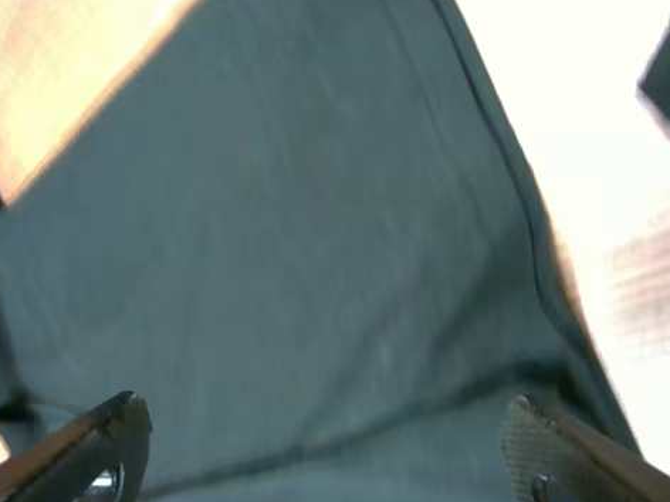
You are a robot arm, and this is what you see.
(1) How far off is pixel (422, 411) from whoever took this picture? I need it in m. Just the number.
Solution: 0.223
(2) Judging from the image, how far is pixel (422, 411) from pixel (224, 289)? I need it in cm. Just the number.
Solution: 13.0
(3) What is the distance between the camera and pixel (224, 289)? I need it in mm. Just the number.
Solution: 271
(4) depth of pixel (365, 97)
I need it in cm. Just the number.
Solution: 19.7
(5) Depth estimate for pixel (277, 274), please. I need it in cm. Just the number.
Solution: 24.8
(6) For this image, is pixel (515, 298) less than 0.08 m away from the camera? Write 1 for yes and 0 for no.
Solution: 0
